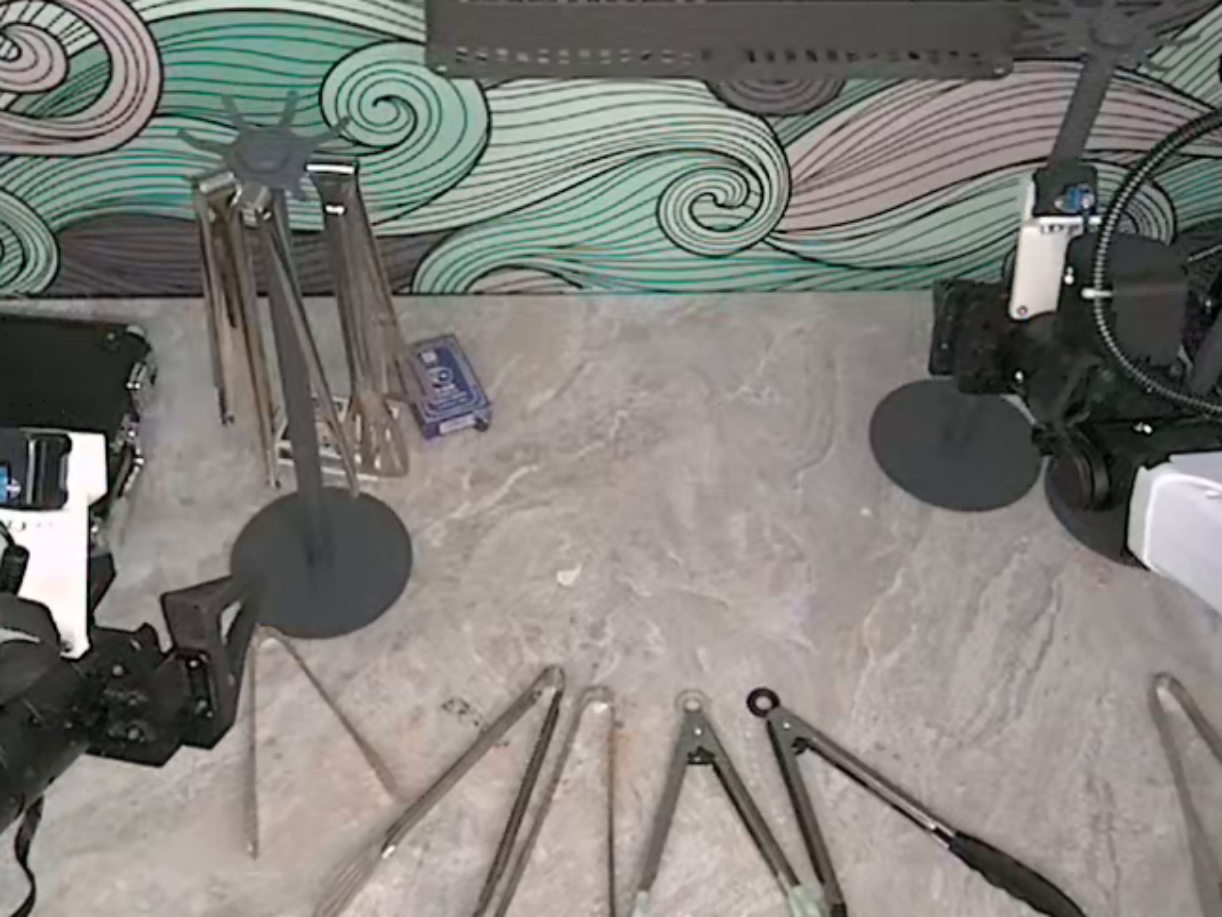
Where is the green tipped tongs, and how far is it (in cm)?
(696, 750), 94.9 cm
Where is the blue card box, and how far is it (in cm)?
(449, 399), 114.4 cm
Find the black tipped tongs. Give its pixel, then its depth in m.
(802, 748), 0.952 m
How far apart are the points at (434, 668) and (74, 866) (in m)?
0.276
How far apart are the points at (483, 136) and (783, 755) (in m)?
0.560
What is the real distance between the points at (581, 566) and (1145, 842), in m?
0.431
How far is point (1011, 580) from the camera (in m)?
1.049
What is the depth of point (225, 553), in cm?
106.1
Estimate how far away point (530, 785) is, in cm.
92.8
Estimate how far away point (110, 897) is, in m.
0.891
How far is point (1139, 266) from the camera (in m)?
0.715
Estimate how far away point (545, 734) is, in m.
0.957
